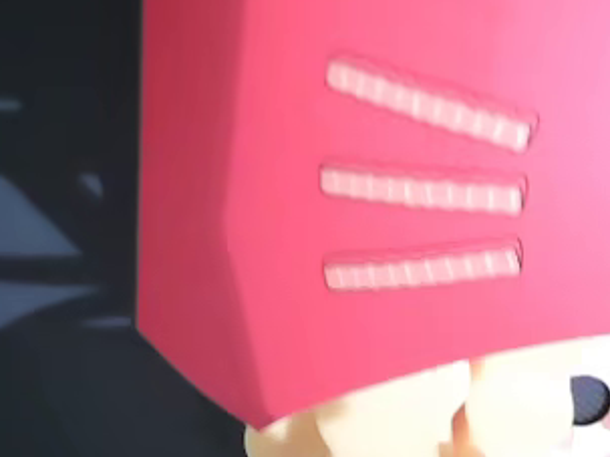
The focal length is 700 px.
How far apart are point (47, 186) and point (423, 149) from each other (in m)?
0.06

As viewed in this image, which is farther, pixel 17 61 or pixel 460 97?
pixel 17 61

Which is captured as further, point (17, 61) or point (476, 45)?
point (17, 61)

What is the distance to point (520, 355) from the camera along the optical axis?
77 millimetres

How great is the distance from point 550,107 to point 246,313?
0.03m

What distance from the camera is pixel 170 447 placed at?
0.10m

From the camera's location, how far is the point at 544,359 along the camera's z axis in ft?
0.25

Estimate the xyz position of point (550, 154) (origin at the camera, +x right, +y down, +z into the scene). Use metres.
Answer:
(0.016, -0.005, 0.043)

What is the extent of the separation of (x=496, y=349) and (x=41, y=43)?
6.8cm

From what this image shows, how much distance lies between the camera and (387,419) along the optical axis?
0.07 metres

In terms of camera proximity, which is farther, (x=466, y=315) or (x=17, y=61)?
(x=17, y=61)

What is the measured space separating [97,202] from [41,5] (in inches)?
0.94

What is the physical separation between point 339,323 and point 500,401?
0.04 m

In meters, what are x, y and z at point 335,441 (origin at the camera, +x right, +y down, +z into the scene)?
(0.003, 0.023, 0.073)

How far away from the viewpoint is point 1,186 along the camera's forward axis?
0.09 meters

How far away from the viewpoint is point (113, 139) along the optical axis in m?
0.09

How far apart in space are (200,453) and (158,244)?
0.05m

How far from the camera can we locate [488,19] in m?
0.04

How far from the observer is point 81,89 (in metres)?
0.09

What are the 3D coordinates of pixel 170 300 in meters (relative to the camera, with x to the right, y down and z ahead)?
(-0.012, 0.006, 0.062)

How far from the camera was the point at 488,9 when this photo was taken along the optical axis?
43mm
